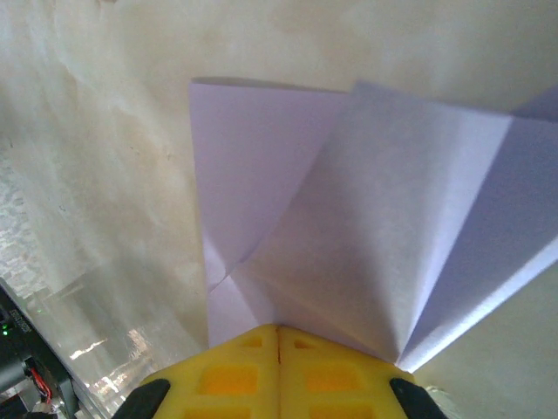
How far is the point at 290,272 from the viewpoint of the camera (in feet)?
0.27

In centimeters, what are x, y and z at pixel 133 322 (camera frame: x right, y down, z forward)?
(-6.8, 5.1, 16.1)

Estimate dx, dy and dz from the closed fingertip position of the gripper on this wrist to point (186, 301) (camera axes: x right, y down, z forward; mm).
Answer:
(-33, -4, 27)

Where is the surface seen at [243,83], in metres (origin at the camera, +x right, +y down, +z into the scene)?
(-0.008, -0.027, 0.072)

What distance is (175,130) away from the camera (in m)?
0.09

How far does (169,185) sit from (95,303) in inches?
4.88

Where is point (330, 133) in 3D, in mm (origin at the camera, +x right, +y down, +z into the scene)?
(9, -15, 63)

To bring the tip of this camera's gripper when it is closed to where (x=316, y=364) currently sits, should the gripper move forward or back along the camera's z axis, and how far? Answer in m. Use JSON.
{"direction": "back", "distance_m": 0.023}

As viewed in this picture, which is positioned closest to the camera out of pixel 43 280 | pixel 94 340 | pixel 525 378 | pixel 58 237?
pixel 525 378

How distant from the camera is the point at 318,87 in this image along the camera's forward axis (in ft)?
0.20

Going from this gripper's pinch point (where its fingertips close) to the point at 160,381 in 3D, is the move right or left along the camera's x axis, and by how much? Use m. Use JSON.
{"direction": "left", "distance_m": 0.023}

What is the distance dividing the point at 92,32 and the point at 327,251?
96 mm

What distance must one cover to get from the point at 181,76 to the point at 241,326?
0.233 ft

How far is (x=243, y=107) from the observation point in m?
0.07

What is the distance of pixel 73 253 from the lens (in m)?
0.18

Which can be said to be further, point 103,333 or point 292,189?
point 103,333

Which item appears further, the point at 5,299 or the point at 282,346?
the point at 5,299

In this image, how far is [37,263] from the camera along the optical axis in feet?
0.80

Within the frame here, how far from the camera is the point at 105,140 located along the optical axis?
0.12 metres

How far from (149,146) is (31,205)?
0.498ft

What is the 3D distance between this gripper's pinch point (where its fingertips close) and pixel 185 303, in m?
0.04

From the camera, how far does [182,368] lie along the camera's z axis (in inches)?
2.66

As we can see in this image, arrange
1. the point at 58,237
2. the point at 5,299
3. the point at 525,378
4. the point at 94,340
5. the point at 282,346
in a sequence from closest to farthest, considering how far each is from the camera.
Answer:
the point at 525,378 → the point at 282,346 → the point at 58,237 → the point at 94,340 → the point at 5,299

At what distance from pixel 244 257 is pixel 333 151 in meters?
0.04

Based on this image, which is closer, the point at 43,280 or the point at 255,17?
the point at 255,17

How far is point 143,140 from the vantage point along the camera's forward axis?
0.342 ft
